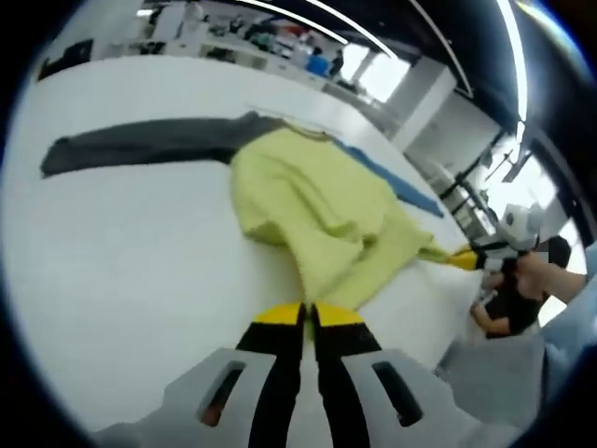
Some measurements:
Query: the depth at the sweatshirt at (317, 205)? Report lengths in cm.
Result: Approximately 24.2 cm.
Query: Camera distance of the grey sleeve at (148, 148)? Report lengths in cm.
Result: Approximately 17.4 cm.
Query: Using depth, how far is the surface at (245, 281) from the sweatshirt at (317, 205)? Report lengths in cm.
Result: Approximately 12.8 cm.
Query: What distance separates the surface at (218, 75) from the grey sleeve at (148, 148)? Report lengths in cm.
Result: Approximately 49.0 cm.
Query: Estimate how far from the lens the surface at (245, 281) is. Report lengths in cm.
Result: Approximately 15.4 cm.
